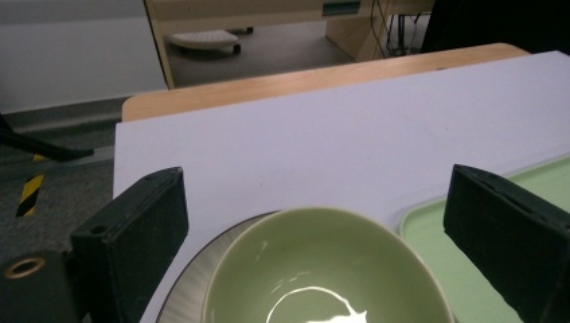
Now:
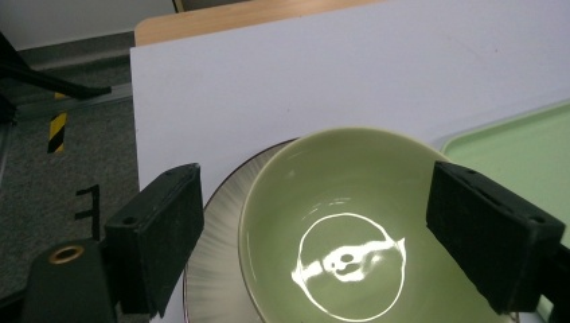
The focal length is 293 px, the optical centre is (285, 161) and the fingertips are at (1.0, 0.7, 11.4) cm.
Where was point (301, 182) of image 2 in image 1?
[269, 256]
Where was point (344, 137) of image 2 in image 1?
[310, 216]
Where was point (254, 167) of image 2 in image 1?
[225, 241]
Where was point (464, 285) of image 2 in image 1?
out of view
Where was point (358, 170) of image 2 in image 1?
[321, 245]
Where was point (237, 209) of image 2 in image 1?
[205, 283]
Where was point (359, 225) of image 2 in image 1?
[324, 299]
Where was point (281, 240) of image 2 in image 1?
[249, 315]
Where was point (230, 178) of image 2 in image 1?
[201, 253]
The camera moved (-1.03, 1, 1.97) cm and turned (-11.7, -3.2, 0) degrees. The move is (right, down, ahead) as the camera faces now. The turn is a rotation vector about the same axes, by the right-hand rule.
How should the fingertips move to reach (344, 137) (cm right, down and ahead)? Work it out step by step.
Same point in image 1: (310, 216)
Lens distortion: small
Without the rotation = (310, 216) rotated by (11.7, 3.2, 0) degrees = (326, 156)
Parallax in y = 156 − 137 = 19 px
Pixels from centre = 156 − 161 = -5 px
Depth = (focal length × move down − pixels from centre × move ahead) / parallax = (293 × 1 − (-5) × 1.97) / 19 = (293 − (-9.85)) / 19 = 302.85 / 19 = 15.9 cm
Right of the camera = (x − centre x) × depth / focal length = (344 − 285) × 15.9 / 293 = 3.2 cm
Down from the camera = (y − centre y) × depth / focal length = (137 − 161) × 15.9 / 293 = -1.3 cm
Offset = (right, down, depth) − fingertips = (3.2, -1.3, 15.9) − (1.0, 0.7, 11.4) = (2.2, -2.0, 4.5) cm
Between the fingers? no
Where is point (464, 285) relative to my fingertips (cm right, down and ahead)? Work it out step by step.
Same point in image 1: out of view, so can't triangulate
Depth by eye ≈ 15.2 cm
Right of the camera = (x − centre x) × depth / focal length = (464 − 285) × 15.2 / 293 = 9.3 cm
Down from the camera = (y − centre y) × depth / focal length = (285 − 161) × 15.2 / 293 = 6.4 cm
Offset = (right, down, depth) − fingertips = (9.3, 6.4, 15.2) − (1.0, 0.7, 11.4) = (8.3, 5.7, 3.8) cm
Between the fingers? no
